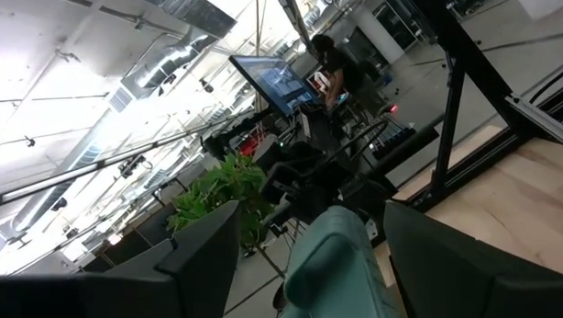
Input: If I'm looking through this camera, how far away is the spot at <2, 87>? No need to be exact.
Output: 2.7 meters
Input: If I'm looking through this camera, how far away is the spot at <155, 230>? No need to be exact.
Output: 4.8 meters
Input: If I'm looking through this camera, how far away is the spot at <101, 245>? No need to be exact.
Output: 4.7 meters
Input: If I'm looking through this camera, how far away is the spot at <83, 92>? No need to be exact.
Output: 3.5 meters
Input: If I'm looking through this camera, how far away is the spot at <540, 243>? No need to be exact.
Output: 0.4 meters
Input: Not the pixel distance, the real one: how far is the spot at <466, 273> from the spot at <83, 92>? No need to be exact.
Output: 4.2 meters
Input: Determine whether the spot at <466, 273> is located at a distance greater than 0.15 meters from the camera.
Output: no
